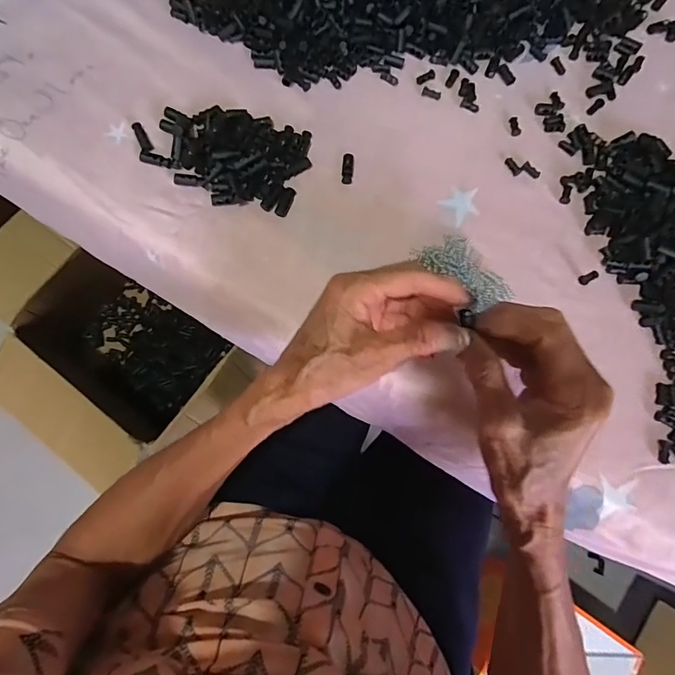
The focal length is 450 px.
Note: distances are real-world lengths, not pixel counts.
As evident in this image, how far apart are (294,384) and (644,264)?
300 mm

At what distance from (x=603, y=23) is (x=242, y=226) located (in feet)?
1.31

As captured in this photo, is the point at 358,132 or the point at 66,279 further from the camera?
the point at 66,279

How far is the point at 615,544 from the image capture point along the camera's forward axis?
0.37 m

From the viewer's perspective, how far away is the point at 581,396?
0.822 ft

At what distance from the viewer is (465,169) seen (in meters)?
0.39

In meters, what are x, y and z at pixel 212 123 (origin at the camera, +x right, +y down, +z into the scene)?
(-0.104, -0.177, 0.358)

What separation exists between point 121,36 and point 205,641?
0.49 meters

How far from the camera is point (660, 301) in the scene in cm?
37.4

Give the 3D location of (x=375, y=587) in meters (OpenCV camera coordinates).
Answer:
(0.030, 0.206, 0.390)

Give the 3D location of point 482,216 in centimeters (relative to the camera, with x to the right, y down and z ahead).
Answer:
(12.1, -10.3, 38.6)

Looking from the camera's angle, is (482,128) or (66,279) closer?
(482,128)

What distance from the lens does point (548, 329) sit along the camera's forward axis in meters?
0.26

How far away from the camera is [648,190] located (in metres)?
0.39

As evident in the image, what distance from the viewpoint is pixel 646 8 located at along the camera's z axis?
1.468 ft

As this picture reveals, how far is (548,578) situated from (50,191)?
460 mm

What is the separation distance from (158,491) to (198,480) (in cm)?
3.0

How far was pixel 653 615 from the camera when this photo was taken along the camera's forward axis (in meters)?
0.77

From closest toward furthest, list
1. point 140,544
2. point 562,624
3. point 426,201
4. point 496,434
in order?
point 496,434, point 562,624, point 140,544, point 426,201

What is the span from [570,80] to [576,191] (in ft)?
0.38

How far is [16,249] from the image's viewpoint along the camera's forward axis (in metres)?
0.66

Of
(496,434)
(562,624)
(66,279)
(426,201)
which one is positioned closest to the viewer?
(496,434)

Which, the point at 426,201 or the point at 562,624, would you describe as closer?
the point at 562,624
